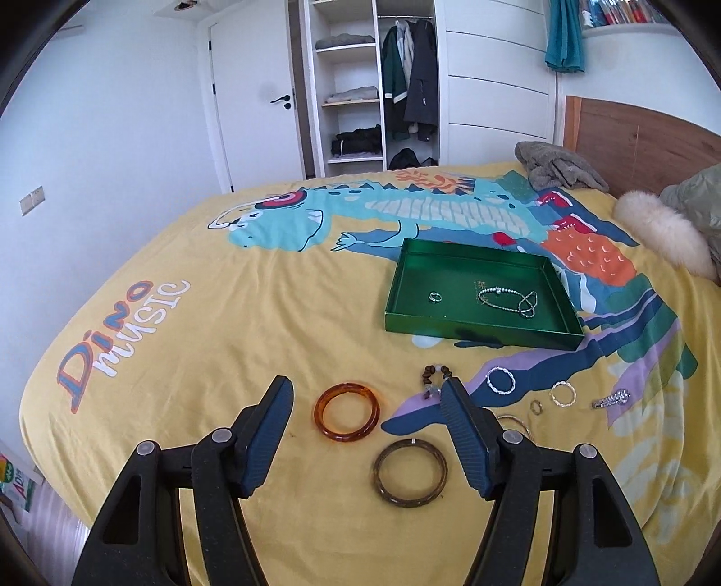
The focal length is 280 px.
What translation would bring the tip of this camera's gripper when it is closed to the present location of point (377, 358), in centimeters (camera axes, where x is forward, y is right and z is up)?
(22.2, 1.5, -3.1)

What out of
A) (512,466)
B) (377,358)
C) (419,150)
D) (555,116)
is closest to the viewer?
(512,466)

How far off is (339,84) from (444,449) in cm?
220.8

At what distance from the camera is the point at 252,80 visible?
144.4 cm

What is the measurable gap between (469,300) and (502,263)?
5.71 inches

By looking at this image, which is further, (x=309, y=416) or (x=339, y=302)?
(x=339, y=302)

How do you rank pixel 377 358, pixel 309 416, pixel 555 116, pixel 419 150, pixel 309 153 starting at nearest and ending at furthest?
pixel 309 416
pixel 377 358
pixel 555 116
pixel 419 150
pixel 309 153

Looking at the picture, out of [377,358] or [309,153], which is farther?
[309,153]

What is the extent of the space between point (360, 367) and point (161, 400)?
0.946 feet

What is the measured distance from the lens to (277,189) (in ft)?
3.416

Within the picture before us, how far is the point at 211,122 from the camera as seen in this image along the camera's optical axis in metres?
1.732

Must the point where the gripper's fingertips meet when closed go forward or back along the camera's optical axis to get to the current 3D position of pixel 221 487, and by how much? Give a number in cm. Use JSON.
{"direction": "back", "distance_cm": 7.9}

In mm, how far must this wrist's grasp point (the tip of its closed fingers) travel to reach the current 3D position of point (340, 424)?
188

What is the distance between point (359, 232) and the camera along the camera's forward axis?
62.5cm

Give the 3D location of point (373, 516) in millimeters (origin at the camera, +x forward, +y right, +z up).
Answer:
(207, 7, -196)

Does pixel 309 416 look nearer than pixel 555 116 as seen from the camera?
Yes

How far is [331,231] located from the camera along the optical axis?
2.095 ft

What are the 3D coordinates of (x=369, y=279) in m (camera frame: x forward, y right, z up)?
(0.481, 0.005, 0.047)

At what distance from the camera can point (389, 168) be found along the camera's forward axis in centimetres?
163.0

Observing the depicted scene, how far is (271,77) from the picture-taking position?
4.603 feet

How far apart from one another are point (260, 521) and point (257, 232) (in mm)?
655

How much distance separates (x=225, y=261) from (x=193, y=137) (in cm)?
200.4

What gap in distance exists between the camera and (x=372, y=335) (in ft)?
1.252

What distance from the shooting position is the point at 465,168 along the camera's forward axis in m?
1.120

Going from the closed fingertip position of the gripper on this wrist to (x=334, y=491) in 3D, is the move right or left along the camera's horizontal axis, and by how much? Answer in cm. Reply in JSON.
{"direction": "left", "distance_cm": 3.1}

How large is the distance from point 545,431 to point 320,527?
263mm

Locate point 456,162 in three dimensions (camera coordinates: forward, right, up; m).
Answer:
(1.396, 0.520, 0.842)
